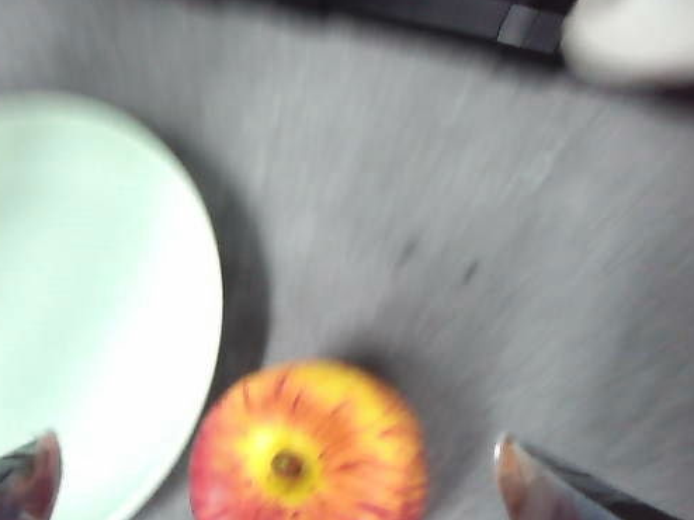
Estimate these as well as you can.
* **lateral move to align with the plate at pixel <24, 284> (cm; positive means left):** 11
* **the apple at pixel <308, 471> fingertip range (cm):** 4
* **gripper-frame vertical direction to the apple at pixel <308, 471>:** down
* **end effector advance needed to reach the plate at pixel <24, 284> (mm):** 154
